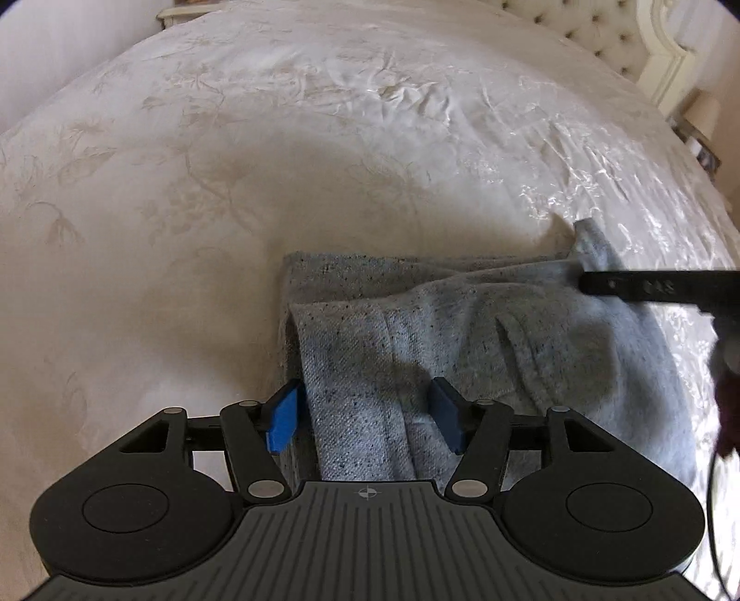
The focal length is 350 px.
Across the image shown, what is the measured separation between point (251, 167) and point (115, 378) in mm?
172

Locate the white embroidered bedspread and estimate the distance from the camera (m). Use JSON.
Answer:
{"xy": [277, 162], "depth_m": 0.236}

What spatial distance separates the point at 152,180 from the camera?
0.209 metres

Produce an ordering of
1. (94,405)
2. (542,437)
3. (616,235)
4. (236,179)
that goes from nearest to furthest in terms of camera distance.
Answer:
(542,437) → (94,405) → (236,179) → (616,235)

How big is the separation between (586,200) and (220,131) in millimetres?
361

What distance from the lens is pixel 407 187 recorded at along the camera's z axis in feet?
0.786

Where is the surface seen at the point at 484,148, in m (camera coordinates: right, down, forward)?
(0.112, -0.163, 0.299)

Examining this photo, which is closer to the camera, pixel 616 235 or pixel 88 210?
pixel 88 210

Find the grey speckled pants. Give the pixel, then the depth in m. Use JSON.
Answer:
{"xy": [462, 351], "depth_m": 0.158}

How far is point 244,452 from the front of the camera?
0.075 metres

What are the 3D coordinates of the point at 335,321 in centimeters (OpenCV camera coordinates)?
(-1.5, 0.3, 15.0)

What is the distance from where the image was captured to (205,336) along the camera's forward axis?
16.7 centimetres

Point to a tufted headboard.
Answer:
[601,36]

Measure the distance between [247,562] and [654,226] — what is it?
506mm

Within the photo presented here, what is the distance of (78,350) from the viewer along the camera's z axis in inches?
5.68

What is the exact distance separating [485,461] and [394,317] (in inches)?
3.58

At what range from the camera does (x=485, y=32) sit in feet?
2.375

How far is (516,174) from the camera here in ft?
0.939

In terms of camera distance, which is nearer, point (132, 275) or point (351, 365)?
point (351, 365)

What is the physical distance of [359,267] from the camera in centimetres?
18.0

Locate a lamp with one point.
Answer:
[698, 120]
